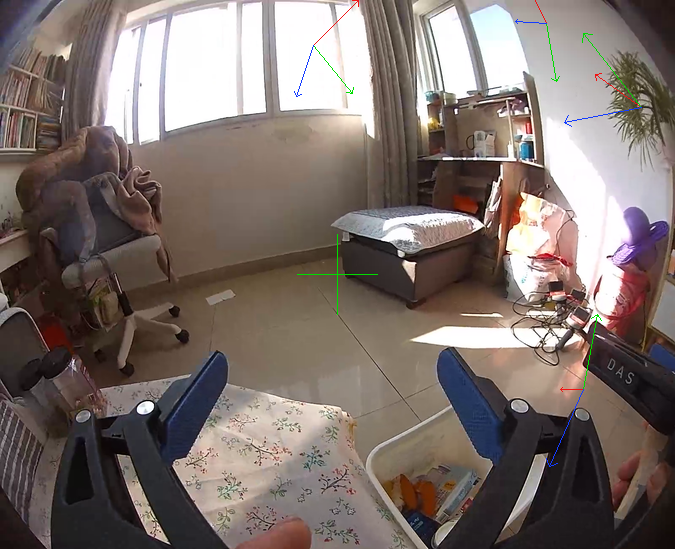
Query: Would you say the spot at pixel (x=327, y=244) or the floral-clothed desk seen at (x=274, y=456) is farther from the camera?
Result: The spot at pixel (x=327, y=244) is the more distant one.
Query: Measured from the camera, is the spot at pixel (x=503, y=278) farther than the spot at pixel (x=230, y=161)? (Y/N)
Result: N
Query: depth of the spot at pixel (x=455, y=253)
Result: About 121 centimeters.
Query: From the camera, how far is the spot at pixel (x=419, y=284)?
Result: About 113 centimeters.
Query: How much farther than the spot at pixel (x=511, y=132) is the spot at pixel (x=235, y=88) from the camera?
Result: 26 centimeters behind.
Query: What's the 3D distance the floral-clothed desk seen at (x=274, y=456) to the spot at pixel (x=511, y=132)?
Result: Approximately 178 centimeters.
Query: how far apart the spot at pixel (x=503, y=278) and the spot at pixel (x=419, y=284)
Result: Around 57 centimeters, point to point.
